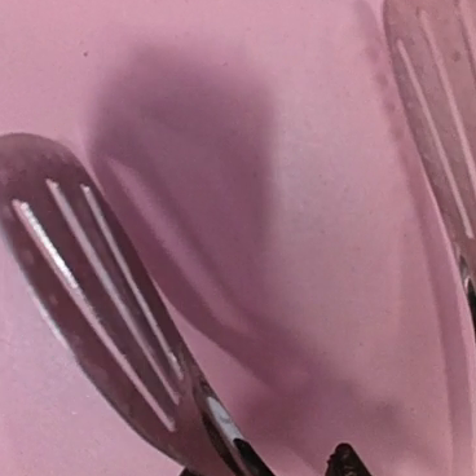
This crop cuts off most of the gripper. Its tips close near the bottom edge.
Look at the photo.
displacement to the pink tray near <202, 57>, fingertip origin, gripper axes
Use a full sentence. Move 1.5 cm to the left, 8.5 cm up and 3.0 cm forward.
